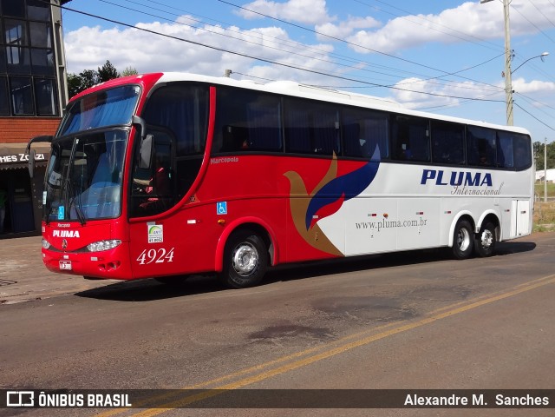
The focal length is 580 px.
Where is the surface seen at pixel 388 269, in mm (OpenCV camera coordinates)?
(2552, 1411, 13461)

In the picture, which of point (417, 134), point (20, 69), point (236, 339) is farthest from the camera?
point (20, 69)

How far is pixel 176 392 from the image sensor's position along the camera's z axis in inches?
193

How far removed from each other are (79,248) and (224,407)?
207 inches

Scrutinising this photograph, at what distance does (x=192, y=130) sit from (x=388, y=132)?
5514 millimetres

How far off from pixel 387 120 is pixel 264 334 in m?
7.95

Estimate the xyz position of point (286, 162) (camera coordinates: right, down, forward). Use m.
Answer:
(0.17, -0.87, 11.16)

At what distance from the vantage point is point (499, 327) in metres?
7.23

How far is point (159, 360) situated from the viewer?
5.80 metres

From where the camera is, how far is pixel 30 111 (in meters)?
22.3

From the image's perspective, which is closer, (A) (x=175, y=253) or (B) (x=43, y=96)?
(A) (x=175, y=253)

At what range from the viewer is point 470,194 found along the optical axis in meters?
16.0

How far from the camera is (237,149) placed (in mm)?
10312

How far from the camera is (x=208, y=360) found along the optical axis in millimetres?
5797

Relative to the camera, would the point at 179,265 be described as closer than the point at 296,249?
Yes

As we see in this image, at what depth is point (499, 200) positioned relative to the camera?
17.2m

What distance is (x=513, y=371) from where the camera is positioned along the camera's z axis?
559cm

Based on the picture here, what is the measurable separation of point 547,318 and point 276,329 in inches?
146

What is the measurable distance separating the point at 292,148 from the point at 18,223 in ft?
49.7

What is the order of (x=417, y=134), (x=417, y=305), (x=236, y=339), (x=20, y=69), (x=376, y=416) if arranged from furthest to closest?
1. (x=20, y=69)
2. (x=417, y=134)
3. (x=417, y=305)
4. (x=236, y=339)
5. (x=376, y=416)

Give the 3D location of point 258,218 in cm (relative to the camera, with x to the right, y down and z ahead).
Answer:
(-34, 18, 1064)

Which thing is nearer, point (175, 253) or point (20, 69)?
point (175, 253)

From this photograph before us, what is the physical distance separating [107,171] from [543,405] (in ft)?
22.0
